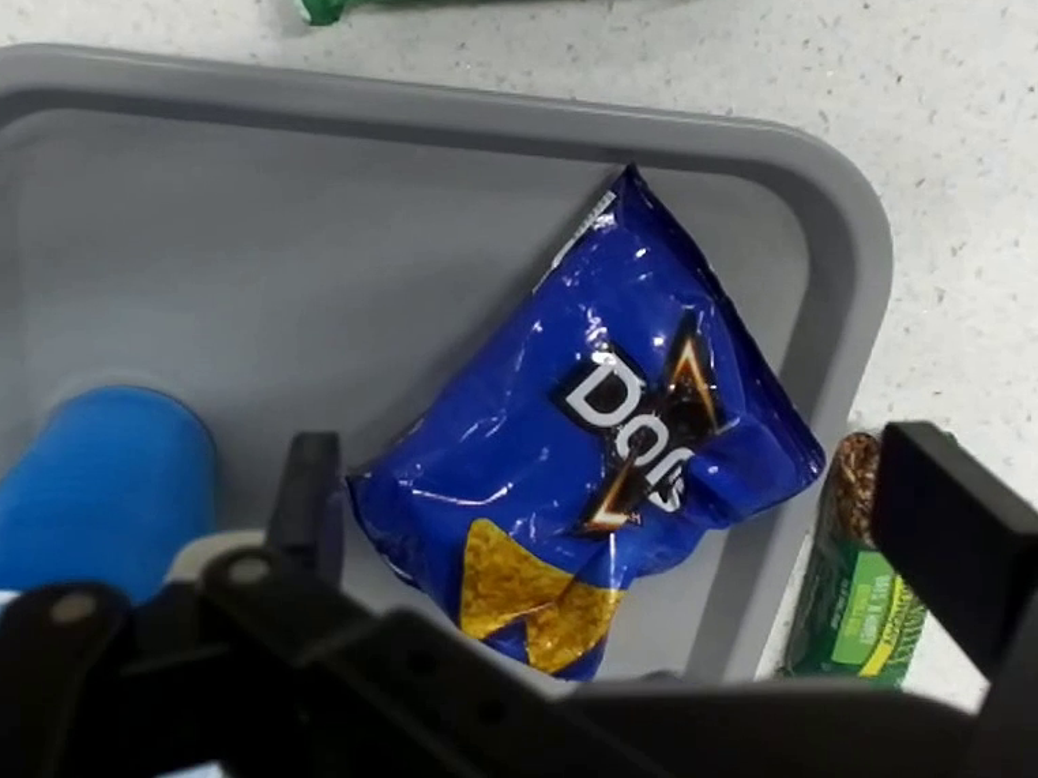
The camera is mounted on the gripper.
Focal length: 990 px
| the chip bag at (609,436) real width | 12.7 centimetres |
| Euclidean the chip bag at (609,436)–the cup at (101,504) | 14.1 centimetres |
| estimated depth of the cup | 25.7 centimetres |
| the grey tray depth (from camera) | 30.6 centimetres |
